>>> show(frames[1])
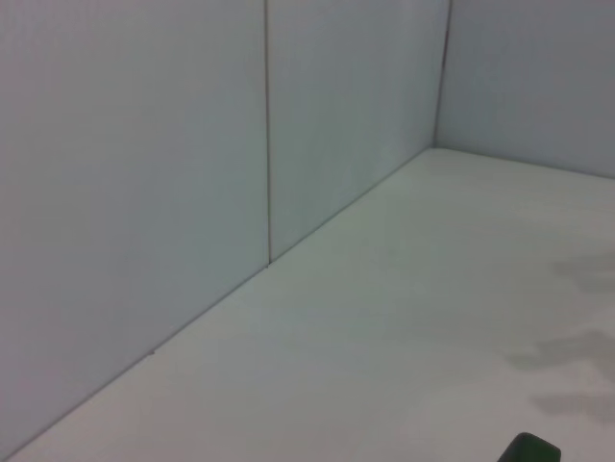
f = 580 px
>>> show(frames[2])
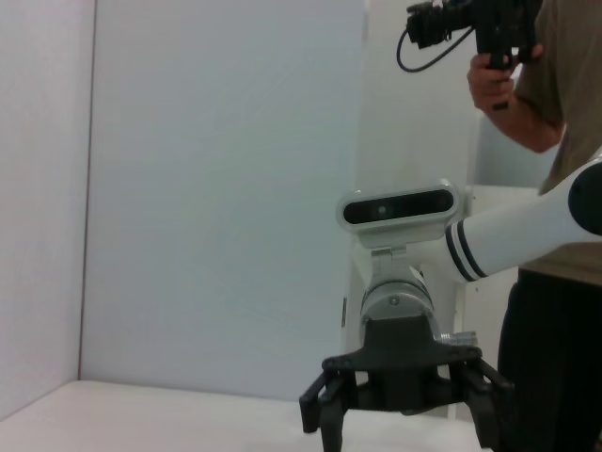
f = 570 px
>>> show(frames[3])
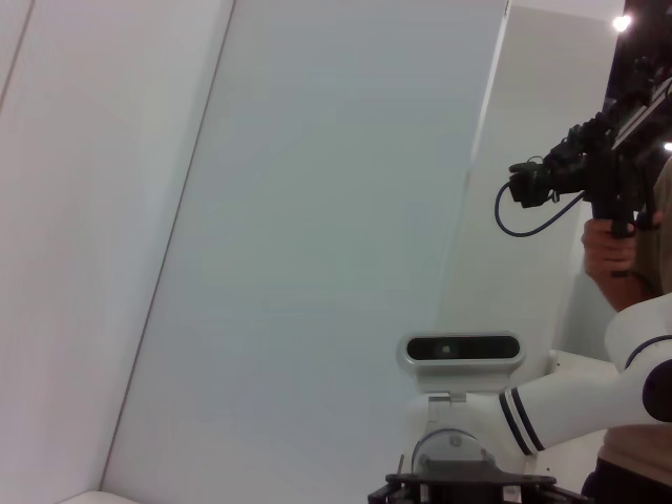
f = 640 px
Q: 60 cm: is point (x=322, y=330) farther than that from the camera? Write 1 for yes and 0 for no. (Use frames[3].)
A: 1
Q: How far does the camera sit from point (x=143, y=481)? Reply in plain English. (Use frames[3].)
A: Roughly 87.3 cm from the viewpoint.
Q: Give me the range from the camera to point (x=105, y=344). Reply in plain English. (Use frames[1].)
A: About 35.5 cm.
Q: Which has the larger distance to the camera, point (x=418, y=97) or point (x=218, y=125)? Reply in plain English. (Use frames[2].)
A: Looks like point (x=418, y=97).
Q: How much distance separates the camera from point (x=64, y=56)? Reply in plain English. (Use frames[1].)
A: Roughly 27.7 cm.
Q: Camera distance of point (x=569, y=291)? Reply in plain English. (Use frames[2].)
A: The depth is 87.8 cm.
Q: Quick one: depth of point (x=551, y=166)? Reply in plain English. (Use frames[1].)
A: It's about 71.9 cm away.
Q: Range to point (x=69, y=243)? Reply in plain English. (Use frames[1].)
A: Maybe 31.1 cm.
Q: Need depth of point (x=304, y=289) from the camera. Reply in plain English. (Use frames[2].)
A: Depth: 81.1 cm.
